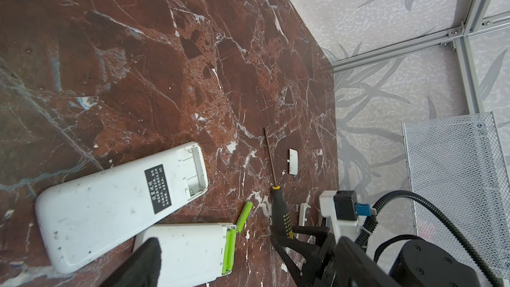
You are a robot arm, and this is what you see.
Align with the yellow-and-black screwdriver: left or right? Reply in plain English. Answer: That's right.
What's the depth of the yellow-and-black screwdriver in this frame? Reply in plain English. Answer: That's 13.9 inches.
